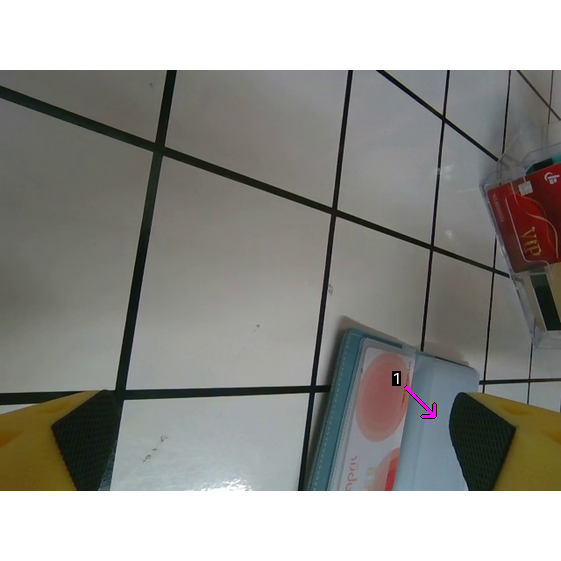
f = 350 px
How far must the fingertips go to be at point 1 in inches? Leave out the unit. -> 7.4
